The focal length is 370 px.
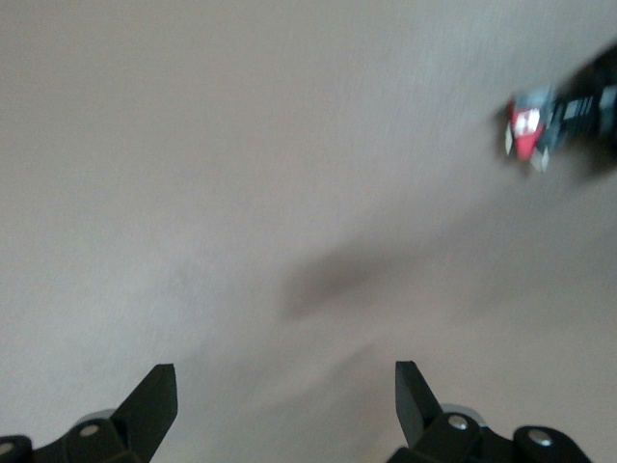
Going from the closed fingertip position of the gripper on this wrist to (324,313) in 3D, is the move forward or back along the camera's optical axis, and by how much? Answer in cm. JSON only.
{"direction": "forward", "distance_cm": 4.4}

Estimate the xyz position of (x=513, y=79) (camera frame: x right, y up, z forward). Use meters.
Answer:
(0.100, 0.076, 0.182)

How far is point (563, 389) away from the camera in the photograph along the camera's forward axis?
196 millimetres

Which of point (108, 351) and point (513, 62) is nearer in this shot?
point (513, 62)

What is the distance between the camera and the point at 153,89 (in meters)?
0.207

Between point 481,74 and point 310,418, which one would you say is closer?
point 481,74

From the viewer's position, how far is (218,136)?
0.205m

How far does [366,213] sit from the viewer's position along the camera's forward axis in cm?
19.9

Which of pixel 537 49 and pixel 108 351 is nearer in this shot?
pixel 537 49

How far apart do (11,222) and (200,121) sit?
0.445 feet

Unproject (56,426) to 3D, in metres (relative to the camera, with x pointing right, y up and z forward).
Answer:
(-0.163, -0.124, 0.237)

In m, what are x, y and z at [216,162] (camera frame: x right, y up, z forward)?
(-0.052, 0.039, 0.207)

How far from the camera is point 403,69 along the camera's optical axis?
0.189m

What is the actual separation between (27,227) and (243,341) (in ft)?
0.491

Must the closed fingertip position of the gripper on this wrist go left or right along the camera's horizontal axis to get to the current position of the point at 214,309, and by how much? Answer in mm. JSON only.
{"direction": "left", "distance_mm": 45}

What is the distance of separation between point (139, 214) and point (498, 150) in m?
0.198

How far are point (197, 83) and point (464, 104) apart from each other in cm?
14.2

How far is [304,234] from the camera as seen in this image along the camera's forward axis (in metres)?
0.205

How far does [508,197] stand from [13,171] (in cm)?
28.2

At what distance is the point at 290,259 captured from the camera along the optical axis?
0.207m

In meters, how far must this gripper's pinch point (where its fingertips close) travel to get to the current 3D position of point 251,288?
0.060

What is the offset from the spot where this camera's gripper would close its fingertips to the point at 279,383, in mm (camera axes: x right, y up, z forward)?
(-8, -27, 52)

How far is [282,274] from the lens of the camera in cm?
20.9

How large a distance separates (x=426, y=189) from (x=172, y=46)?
0.158 m

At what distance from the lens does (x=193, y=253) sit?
0.214 meters
